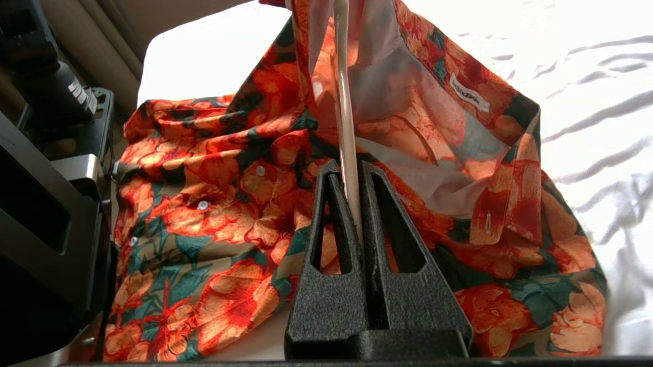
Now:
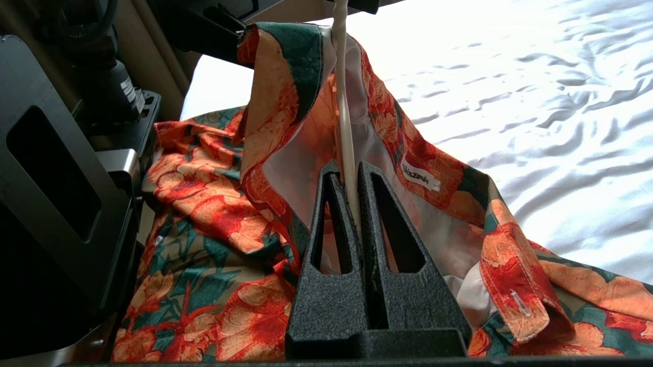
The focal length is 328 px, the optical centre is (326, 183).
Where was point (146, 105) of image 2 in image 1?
[98, 104]
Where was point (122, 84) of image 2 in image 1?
[70, 87]
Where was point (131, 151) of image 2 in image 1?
[91, 156]
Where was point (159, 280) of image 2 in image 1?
[139, 278]
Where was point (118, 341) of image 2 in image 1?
[109, 336]
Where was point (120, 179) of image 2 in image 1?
[83, 186]
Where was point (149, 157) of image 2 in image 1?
[111, 157]
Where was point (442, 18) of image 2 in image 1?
out of view
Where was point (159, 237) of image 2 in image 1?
[133, 238]
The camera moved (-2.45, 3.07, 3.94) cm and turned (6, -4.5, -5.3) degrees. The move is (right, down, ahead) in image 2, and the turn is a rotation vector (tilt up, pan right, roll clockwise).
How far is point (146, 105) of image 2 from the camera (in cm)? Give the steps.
Same point in image 1: (98, 104)
Lens distortion: small
With the camera's turn undone = (98, 104) rotated by (-6, 4.5, 5.3) degrees = (145, 124)
Shift in y = 124 − 105 = 19 px
Pixels from centre = 124 − 183 = -59 px
Depth = (focal length × move down − pixels from centre × move ahead) / shift = (328 × 3.07 − (-59) × 3.94) / 19 = (1006.96 − (-232.46)) / 19 = 1239.42 / 19 = 65.2 cm
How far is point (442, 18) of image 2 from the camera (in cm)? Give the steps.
Same point in image 1: out of view, so can't triangulate
Depth ≈ 73.8 cm
